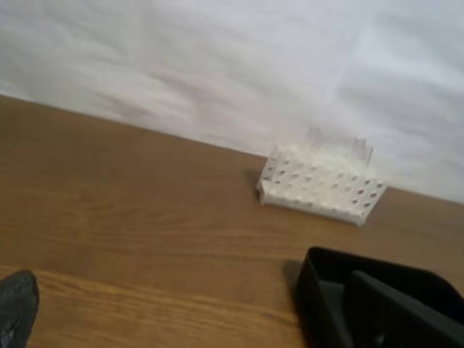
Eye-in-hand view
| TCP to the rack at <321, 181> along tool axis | 37.6 cm |
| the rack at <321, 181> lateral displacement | 18.6 cm right |
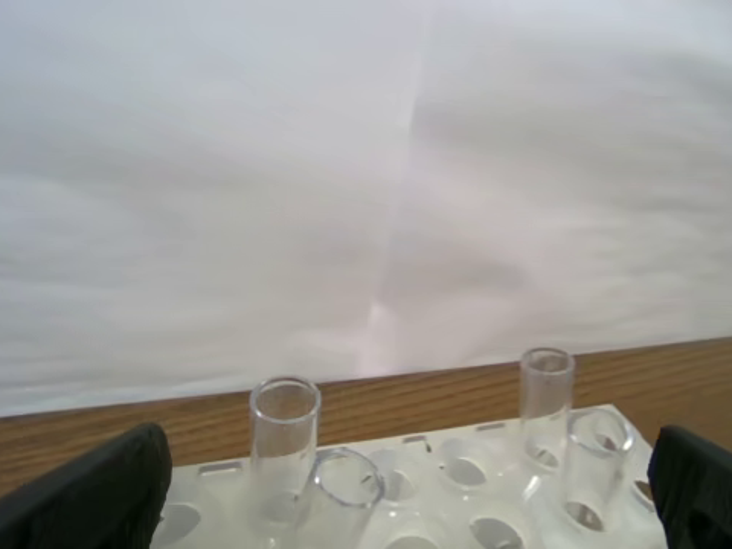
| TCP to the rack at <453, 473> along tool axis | 4.8 cm |
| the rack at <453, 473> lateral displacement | 1.3 cm right |
